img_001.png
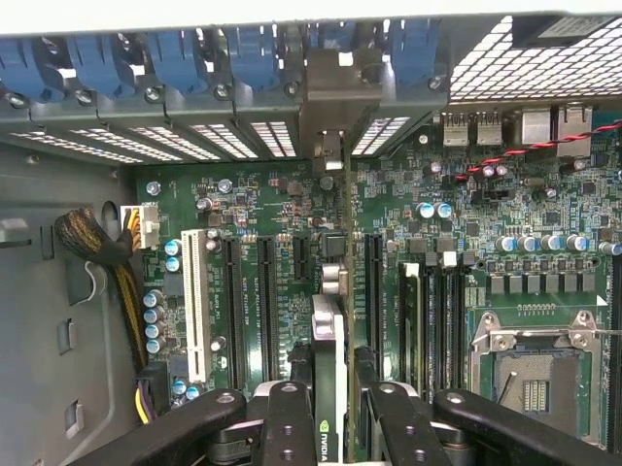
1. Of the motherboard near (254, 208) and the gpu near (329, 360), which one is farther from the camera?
motherboard
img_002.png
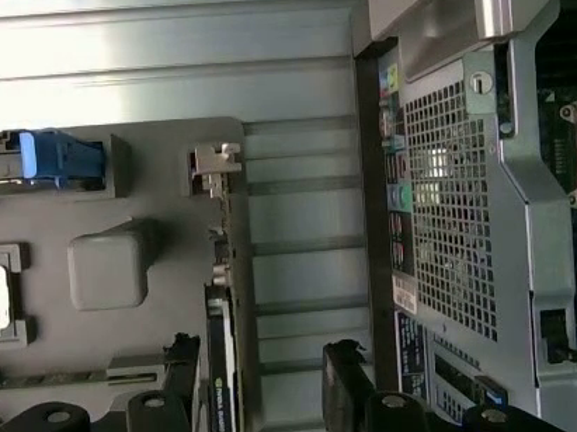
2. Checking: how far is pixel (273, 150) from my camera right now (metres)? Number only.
0.362
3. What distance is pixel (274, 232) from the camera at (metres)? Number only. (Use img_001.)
0.221
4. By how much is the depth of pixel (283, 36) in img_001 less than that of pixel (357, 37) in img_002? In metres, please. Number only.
0.236
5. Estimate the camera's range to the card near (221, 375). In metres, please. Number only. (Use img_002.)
0.284
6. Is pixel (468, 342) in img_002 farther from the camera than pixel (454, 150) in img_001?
yes
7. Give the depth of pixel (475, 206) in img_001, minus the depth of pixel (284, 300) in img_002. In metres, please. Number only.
-0.150
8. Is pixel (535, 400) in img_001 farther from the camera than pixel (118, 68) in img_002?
no
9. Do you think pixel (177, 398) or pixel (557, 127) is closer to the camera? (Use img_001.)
pixel (557, 127)
